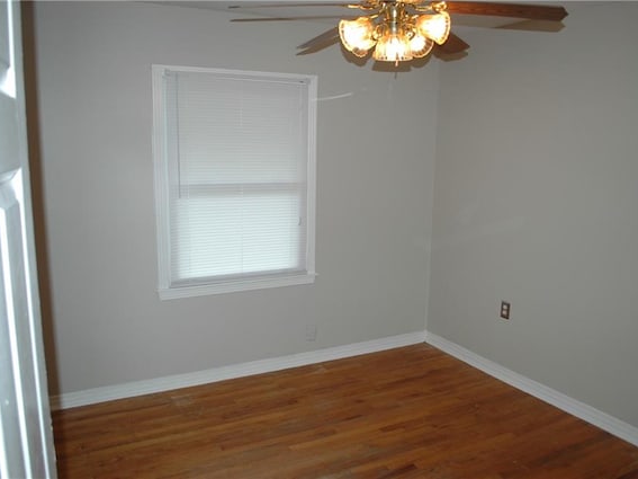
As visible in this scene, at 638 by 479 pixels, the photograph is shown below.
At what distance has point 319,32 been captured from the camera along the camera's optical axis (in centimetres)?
353

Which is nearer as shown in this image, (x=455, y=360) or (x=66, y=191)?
(x=66, y=191)

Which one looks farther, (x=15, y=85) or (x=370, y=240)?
(x=370, y=240)

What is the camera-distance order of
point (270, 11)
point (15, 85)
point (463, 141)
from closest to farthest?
1. point (15, 85)
2. point (270, 11)
3. point (463, 141)

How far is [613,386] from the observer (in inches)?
116

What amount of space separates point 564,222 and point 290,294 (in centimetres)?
186

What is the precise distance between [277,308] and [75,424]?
142cm

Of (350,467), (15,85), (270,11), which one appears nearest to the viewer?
(15,85)

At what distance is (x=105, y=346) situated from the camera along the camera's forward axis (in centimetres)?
328

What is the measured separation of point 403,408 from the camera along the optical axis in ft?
10.7

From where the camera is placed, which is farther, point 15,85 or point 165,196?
point 165,196

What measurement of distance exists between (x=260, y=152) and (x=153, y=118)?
2.30 ft

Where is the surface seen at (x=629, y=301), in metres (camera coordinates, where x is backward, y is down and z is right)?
(-2.83, 0.34, 1.69)

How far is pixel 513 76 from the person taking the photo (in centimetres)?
341

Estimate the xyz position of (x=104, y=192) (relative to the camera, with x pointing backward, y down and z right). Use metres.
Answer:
(-3.12, -0.28, -1.25)

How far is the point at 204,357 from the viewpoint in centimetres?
357

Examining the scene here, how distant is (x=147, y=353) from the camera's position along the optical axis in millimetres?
3405

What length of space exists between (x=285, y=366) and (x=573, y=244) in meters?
2.10

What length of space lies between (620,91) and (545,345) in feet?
5.18

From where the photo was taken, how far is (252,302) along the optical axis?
3668 millimetres

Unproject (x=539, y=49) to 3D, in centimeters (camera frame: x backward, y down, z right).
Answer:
(-322, -117, 136)

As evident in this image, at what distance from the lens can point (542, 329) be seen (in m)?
3.35

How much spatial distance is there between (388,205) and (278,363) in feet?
4.67
